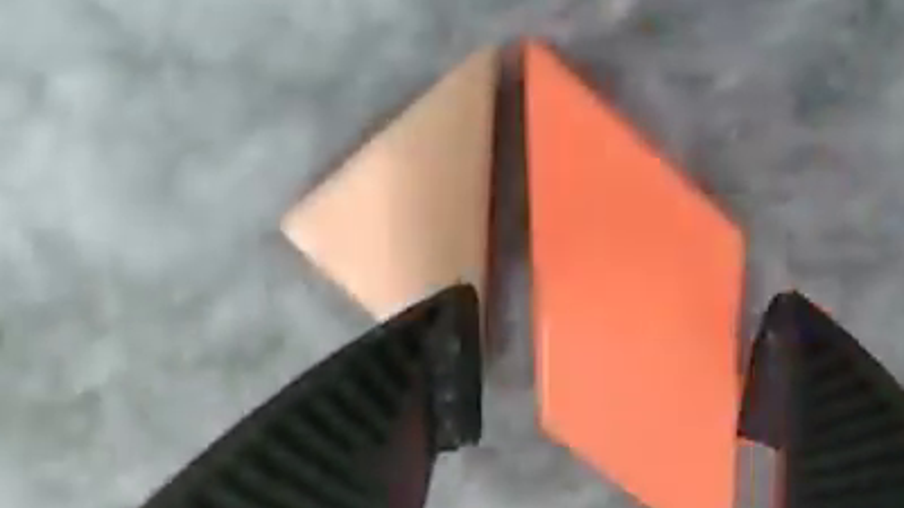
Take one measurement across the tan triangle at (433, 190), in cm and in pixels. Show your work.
Physical size ≈ 2.0 cm
Edge pixels: (381, 132), (489, 253)
Size in the image = √((489 − 381)² + (253 − 132)²) = 162 px
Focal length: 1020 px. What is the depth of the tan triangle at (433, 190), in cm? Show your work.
Depth = focal length × physical size / size in the image = 1020 × 2.0 / 162 = 12.6 cm
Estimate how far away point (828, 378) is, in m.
0.108
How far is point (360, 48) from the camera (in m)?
0.123
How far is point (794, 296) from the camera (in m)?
0.121
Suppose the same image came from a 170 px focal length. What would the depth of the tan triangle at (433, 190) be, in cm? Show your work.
Depth = focal length × physical size / size in the image = 170 × 2.0 / 162 = 2.1 cm
